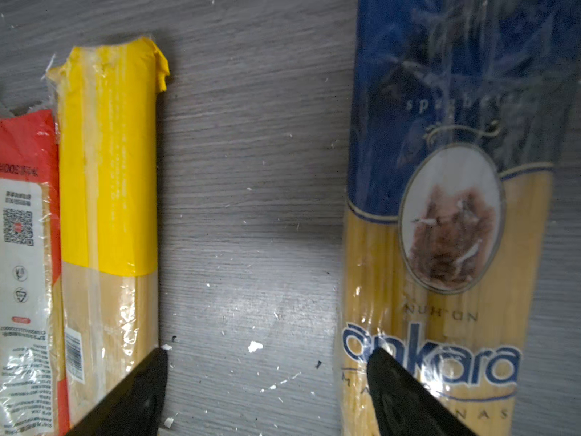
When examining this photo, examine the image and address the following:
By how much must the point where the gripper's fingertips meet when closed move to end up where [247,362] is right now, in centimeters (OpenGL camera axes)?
(-2.1, -4.0, -6.9)

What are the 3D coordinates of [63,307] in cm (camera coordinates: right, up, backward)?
(-16.1, -5.9, -16.0)

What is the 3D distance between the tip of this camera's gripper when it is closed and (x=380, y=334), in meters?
0.053

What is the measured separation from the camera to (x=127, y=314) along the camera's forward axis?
0.480 ft

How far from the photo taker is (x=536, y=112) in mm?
96

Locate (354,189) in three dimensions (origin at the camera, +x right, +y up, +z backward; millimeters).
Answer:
(28, 12, -112)

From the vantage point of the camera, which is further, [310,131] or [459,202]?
[310,131]

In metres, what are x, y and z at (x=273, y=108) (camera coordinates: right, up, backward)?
(-0.010, 0.058, -0.138)

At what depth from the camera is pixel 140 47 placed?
0.129m

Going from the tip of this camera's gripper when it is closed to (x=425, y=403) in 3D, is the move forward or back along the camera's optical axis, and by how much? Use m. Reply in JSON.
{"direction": "back", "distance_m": 0.019}

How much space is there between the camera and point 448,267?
105 millimetres

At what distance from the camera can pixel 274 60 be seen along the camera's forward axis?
135 millimetres

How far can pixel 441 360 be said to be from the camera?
0.361ft

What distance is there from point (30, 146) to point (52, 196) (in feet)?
0.105

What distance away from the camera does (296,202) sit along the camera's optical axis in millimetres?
143

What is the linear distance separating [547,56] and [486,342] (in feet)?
0.336

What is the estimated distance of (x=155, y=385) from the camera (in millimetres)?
80

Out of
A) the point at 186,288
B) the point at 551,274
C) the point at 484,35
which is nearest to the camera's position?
the point at 484,35

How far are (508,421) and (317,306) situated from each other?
0.302 feet

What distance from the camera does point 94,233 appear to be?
0.142m

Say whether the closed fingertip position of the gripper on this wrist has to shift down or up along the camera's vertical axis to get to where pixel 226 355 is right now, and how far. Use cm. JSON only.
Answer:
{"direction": "down", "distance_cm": 3.9}

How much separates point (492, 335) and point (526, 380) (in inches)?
2.02

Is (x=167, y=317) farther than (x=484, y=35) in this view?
Yes

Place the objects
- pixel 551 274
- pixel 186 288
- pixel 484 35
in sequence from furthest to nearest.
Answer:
pixel 186 288 > pixel 551 274 > pixel 484 35

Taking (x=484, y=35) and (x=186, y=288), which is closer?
(x=484, y=35)

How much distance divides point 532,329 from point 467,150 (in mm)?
94

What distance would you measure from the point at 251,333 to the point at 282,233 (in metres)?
0.067
